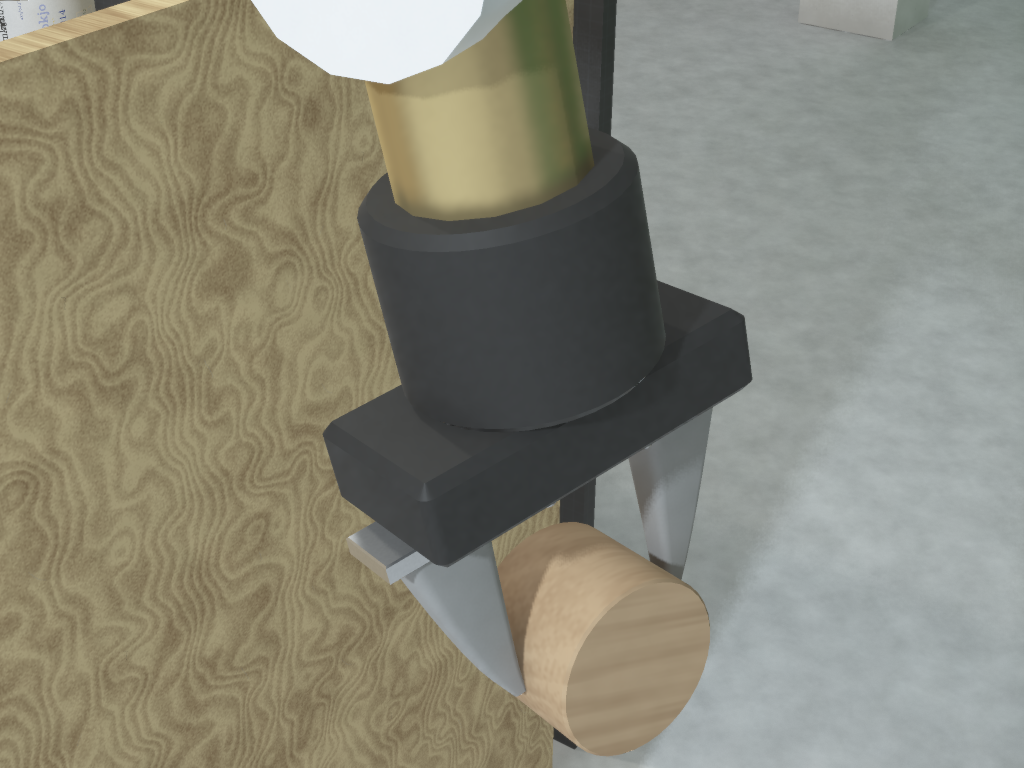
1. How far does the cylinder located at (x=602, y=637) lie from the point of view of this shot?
0.407 m
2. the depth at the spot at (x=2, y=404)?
0.601 m
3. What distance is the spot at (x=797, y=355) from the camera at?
2.240 m
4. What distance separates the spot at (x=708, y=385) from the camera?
0.395 m
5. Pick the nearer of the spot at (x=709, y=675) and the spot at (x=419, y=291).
The spot at (x=419, y=291)
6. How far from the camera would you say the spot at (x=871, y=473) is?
1.968 m
